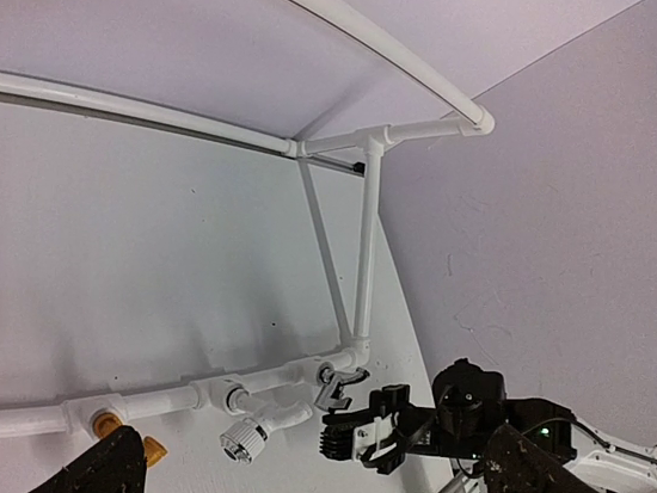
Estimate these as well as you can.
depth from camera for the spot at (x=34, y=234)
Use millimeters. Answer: 364
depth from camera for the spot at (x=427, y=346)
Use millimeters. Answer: 857
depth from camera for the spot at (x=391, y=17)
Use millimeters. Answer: 525
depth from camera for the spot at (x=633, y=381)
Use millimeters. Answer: 571
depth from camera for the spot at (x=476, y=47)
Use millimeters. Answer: 636
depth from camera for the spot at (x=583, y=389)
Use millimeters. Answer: 634
